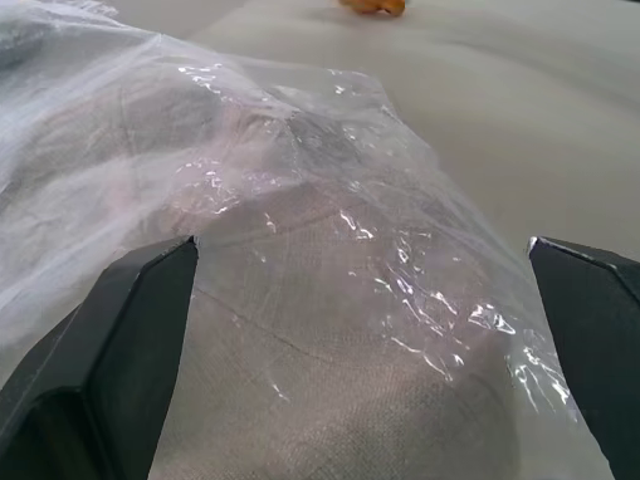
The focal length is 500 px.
Query: Compute the depth of the beige-tan fabric cap at (337, 368) in camera coordinates. I need it in cm. Return JSON.
Result: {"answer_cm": 13.2}
Query: Determine whether the point at (380, 200) is positioned farther from the camera than the point at (414, 454). Return JSON.
Result: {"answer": true}
Query: Taking the point at (226, 304) as the closer one, how much farther is the point at (148, 122) (cm)? Return JSON.
Result: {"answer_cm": 3.2}
